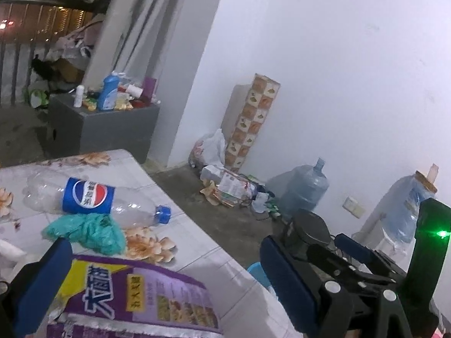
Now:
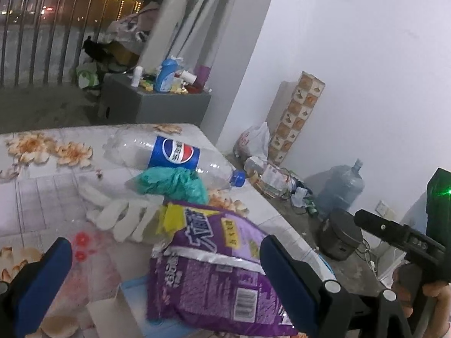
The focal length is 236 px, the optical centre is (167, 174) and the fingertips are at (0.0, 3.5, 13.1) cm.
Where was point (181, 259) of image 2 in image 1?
[76, 327]
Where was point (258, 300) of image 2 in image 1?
out of view
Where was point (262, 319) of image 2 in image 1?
out of view
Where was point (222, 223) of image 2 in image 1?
[127, 281]
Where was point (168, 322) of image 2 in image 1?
out of view
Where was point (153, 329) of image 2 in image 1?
out of view
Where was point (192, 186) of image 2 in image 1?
[103, 234]
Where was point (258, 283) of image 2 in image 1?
out of view
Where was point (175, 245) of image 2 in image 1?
[69, 313]
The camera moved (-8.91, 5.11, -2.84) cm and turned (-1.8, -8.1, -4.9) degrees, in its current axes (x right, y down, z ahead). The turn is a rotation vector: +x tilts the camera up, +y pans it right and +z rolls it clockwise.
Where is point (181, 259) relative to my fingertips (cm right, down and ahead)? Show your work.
Same point in image 1: (76, 327)
Lens distortion: too large to triangulate
Depth by eye ≈ 22.8 cm
Right of the camera ≈ 1.5 cm
Down from the camera ≈ 8.6 cm
From the fingertips = (right, down, depth) − fingertips = (1.5, 8.6, 22.8) − (0.0, 3.5, 13.1) = (1.5, 5.1, 9.7) cm
Would closing now pinch that exact spot? no
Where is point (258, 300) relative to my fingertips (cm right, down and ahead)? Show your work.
Same point in image 1: out of view, so can't triangulate
Depth by eye ≈ 21.6 cm
Right of the camera ≈ 10.0 cm
Down from the camera ≈ 13.7 cm
From the fingertips = (right, down, depth) − fingertips = (10.0, 13.7, 21.6) − (0.0, 3.5, 13.1) = (10.0, 10.2, 8.5) cm
Would closing now pinch that exact spot? no
